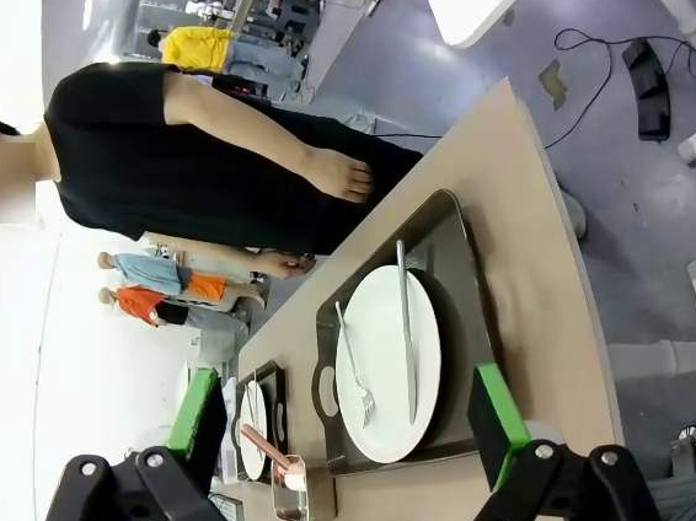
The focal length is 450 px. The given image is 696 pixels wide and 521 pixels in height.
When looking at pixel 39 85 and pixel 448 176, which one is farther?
pixel 39 85

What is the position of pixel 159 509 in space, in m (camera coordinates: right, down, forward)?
(-0.040, 0.053, 0.078)

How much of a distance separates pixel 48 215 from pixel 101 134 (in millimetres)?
5380

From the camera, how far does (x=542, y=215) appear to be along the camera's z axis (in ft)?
1.28

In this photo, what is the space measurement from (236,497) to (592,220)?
2.04 metres

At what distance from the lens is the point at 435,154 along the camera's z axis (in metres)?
0.56

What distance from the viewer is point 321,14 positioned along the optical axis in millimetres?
4086

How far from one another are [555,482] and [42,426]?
18.127 ft

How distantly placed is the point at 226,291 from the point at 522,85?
135.99 inches

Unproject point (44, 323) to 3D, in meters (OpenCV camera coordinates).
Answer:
(-3.581, 0.747, 4.370)

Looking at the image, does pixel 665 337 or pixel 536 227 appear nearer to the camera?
pixel 536 227

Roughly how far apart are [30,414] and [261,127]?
5.11 metres

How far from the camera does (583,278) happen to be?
1.131ft

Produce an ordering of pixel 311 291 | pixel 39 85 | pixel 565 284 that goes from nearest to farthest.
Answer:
1. pixel 565 284
2. pixel 311 291
3. pixel 39 85

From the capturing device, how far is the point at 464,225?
469 mm

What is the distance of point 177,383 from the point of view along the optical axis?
16.592 ft

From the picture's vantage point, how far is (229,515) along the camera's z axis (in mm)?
1994

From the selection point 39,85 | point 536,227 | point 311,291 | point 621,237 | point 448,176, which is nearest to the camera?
point 536,227

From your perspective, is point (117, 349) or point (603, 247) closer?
point (603, 247)

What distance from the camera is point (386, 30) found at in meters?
2.73

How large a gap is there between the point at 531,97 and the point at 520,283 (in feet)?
4.48

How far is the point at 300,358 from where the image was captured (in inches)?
34.90

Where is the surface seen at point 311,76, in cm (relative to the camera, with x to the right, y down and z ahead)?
(-35.6, -177.5, 404.8)
